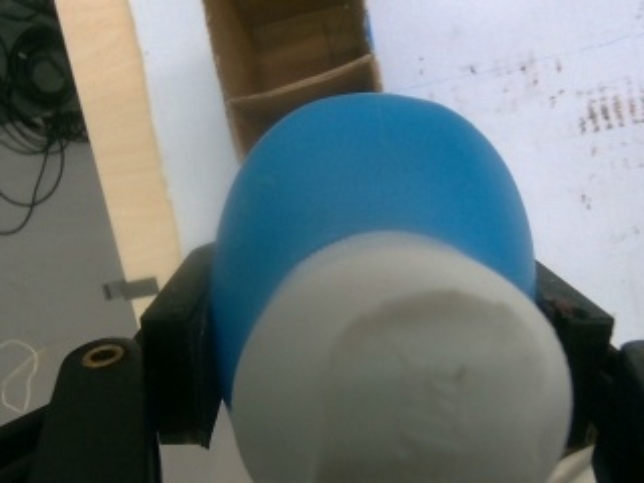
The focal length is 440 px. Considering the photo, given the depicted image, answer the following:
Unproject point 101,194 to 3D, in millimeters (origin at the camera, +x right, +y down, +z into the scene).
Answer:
(-589, -126, 1150)

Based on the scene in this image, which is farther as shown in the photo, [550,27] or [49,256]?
[49,256]

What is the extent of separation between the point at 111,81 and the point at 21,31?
853mm

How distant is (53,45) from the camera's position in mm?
1052

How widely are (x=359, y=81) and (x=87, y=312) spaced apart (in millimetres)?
1206

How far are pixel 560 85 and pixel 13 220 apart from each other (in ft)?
4.416

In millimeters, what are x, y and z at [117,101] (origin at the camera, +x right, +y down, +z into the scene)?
(-222, -152, 468)

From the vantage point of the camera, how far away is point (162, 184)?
480mm

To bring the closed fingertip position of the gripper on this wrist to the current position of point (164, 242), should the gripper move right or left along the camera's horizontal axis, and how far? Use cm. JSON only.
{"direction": "left", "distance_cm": 18.6}

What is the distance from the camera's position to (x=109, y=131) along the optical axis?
1.560 feet

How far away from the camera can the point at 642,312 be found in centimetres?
43.9

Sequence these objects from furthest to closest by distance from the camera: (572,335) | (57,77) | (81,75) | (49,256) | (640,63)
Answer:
(49,256) → (57,77) → (81,75) → (640,63) → (572,335)

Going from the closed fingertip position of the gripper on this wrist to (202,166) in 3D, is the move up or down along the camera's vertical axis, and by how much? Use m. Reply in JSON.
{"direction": "up", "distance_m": 0.088}

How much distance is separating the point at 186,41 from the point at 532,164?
36.7cm

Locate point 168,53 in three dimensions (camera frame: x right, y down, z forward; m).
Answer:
(-0.160, -0.195, 0.448)

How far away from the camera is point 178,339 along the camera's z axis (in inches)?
2.69

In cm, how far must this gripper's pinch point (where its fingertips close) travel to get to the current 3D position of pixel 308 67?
35.7

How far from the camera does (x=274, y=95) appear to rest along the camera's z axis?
27.6 centimetres

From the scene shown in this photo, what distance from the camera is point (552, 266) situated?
1.440 feet

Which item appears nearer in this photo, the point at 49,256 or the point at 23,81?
the point at 23,81

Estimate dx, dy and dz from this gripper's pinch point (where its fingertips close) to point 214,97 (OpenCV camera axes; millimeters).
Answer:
(-119, -157, 336)

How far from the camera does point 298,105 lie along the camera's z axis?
28.7 centimetres

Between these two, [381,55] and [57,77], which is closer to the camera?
[381,55]

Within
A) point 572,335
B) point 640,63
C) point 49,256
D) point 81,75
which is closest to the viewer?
point 572,335

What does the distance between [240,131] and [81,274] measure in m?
1.117

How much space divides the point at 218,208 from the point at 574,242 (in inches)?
14.34

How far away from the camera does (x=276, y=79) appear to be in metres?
0.427
